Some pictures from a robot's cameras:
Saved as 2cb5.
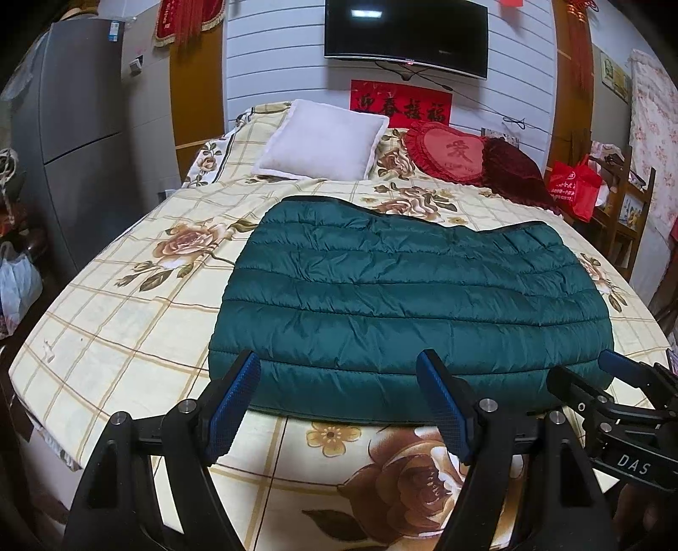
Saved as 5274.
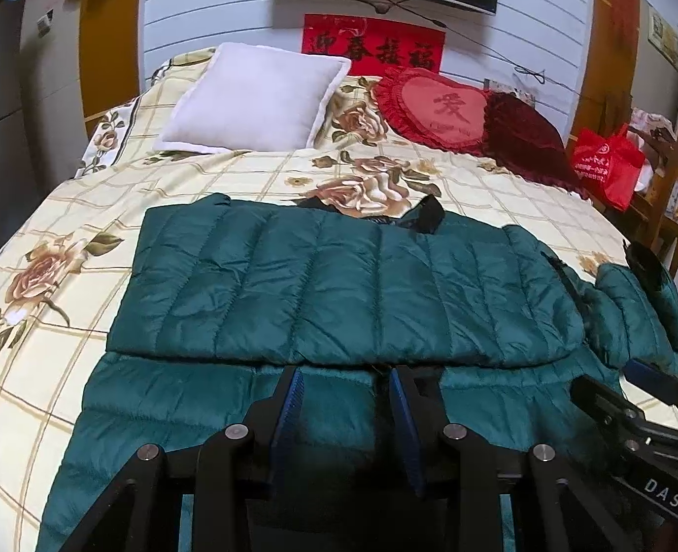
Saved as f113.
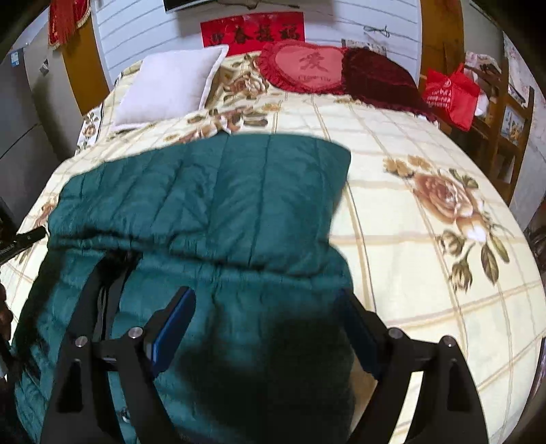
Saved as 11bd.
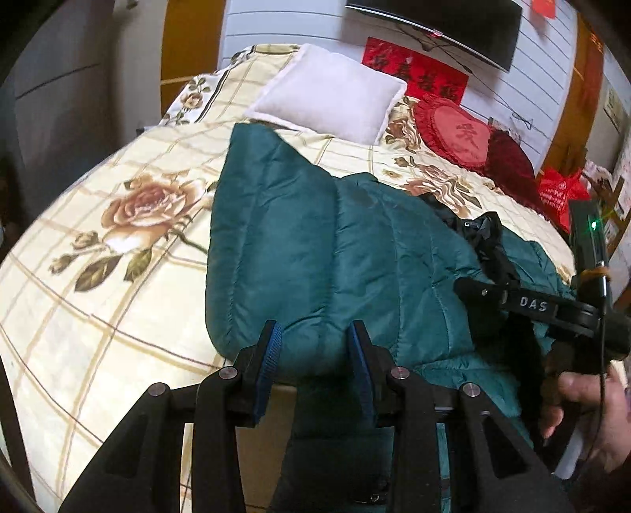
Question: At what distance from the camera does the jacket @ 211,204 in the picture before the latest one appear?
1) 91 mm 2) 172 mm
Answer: 2

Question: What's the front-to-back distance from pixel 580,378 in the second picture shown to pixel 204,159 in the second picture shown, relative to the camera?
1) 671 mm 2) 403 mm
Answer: 2

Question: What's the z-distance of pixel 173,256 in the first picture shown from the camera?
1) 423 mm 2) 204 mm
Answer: 1

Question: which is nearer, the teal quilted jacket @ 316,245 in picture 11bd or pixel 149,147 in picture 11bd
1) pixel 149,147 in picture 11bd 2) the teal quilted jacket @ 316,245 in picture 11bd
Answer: 2

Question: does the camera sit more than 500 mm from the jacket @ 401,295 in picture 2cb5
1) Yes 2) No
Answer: 2

